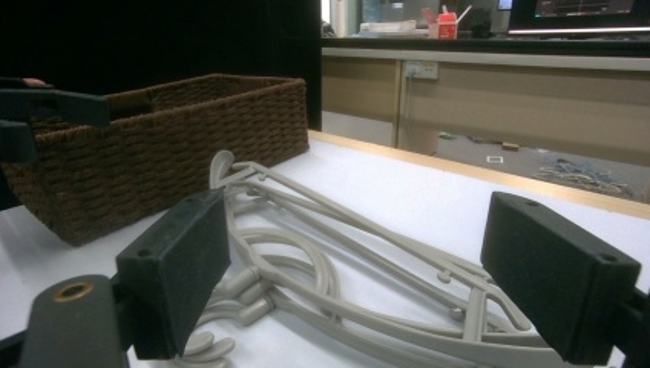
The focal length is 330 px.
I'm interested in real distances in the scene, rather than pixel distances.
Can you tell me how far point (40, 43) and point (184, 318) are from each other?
0.762 meters

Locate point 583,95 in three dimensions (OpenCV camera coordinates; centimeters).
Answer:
(105.8, -36.0, 135.1)

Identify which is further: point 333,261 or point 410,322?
point 333,261

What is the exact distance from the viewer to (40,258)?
1.135ft

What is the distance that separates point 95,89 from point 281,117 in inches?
17.26

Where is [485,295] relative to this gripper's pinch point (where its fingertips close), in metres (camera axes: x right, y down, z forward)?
(0.110, 0.076, 0.133)

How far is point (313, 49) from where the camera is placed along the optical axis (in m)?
1.439

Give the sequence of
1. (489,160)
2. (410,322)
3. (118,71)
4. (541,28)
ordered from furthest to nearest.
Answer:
(489,160) > (541,28) > (118,71) > (410,322)

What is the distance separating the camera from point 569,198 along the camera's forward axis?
1.490 ft

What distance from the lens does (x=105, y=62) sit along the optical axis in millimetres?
683

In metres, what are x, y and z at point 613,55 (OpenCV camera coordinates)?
(0.796, -0.352, 0.910)

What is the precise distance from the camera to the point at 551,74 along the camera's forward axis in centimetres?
138.6

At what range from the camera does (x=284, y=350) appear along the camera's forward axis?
238mm

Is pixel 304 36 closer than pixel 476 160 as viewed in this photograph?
Yes

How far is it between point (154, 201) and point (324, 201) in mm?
215

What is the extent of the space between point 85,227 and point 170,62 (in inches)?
22.37

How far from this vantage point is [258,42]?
1.067 m

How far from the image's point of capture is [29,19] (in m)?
0.575

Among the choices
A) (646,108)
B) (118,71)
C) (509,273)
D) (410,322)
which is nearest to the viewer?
(509,273)

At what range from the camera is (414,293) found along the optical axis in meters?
0.284

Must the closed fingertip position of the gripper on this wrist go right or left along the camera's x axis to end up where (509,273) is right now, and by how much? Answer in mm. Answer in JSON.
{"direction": "right", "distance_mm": 42}

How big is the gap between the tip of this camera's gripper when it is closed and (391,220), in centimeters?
28.7

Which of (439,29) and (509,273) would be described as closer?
(509,273)

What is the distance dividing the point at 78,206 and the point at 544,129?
1.706m

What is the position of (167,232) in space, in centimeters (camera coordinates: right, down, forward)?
(-3.6, 1.1, 7.7)

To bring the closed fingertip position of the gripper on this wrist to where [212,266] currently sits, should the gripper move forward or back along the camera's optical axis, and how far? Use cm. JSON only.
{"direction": "back", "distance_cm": 2.1}

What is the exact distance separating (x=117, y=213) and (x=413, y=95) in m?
1.648
